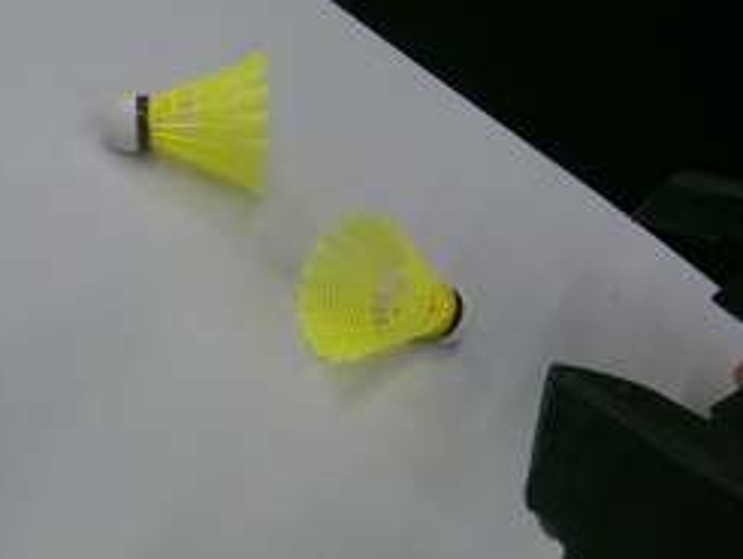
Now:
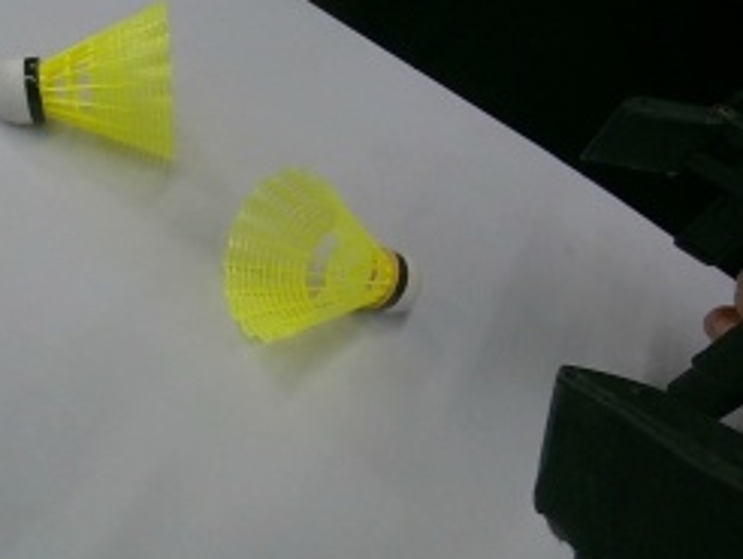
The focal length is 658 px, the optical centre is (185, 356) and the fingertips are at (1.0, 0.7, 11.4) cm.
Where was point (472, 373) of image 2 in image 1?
[514, 400]
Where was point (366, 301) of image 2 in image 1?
[423, 331]
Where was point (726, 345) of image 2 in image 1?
out of view
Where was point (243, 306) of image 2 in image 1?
[313, 328]
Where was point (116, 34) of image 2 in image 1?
[219, 81]
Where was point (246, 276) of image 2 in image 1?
[318, 301]
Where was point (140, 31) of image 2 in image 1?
[241, 81]
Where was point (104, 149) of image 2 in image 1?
[198, 178]
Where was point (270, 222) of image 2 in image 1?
[344, 256]
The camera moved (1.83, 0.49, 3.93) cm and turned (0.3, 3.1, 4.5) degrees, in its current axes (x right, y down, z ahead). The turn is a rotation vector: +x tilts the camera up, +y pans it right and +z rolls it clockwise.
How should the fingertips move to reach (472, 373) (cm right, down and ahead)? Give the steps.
Match in image 1: (514, 400)
Lens distortion: small
With the camera's turn undone = (514, 400) rotated by (-0.3, -3.1, -4.5) degrees = (473, 378)
Disparity in y = 378 - 373 = 5 px, too small to triangulate
Depth by eye ≈ 28.5 cm
Right of the camera = (x - centre x) · depth / focal length = (472 - 185) · 28.5 / 658 = 12.4 cm
Down from the camera = (y - centre y) · depth / focal length = (373 - 356) · 28.5 / 658 = 0.7 cm
Offset = (right, down, depth) - fingertips = (12.4, 0.7, 28.5) - (1.0, 0.7, 11.4) = (11.4, 0.0, 17.1) cm
Is that point where the fingertips would close? no
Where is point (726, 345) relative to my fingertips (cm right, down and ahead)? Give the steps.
Match in image 1: out of view, so can't triangulate
Depth by eye ≈ 17.9 cm
Right of the camera ≈ 14.9 cm
Down from the camera ≈ -0.3 cm
Offset = (right, down, depth) - fingertips = (14.9, -0.3, 17.9) - (1.0, 0.7, 11.4) = (13.9, -1.0, 6.5) cm
Is that point where the fingertips would close? no
